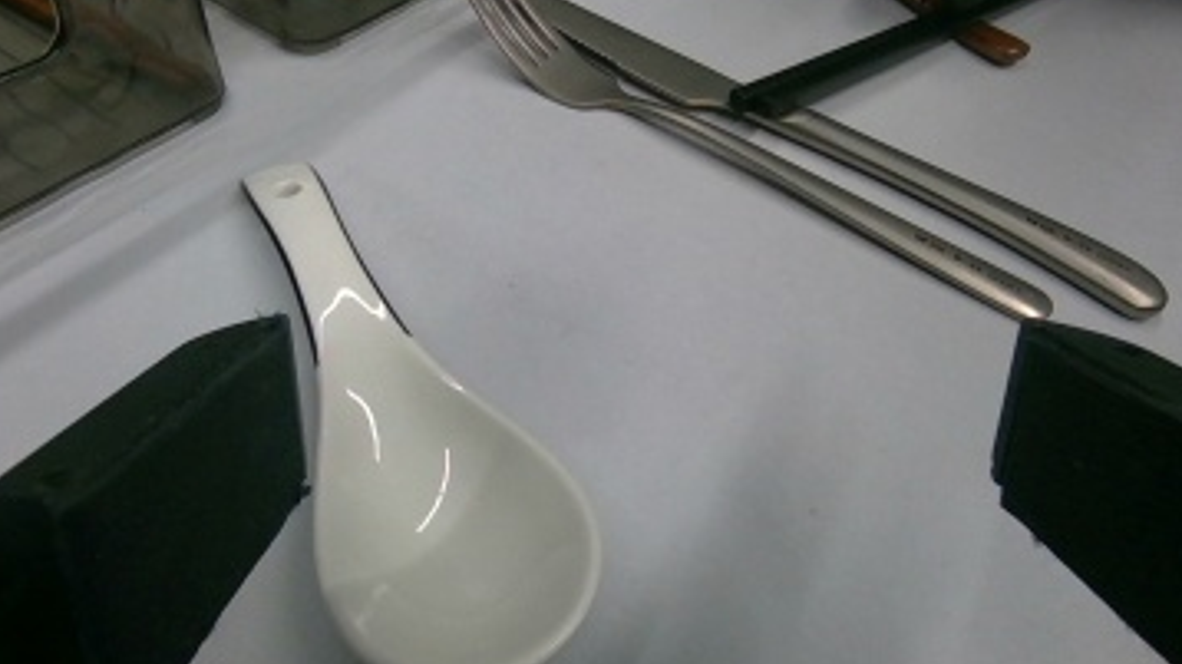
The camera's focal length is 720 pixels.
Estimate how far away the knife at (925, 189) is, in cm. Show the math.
Actual span: about 20.2 cm
Opposite edges: (531, 3), (1164, 303)
Apparent span = sqrt((1164 - 531)^2 + (303 - 3)^2) = 700 px
Distance = focal length * actual span / apparent span = 720 * 20.2 / 700 = 20.8 cm
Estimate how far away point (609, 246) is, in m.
0.181
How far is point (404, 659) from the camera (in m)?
0.097
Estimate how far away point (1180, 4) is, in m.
0.317
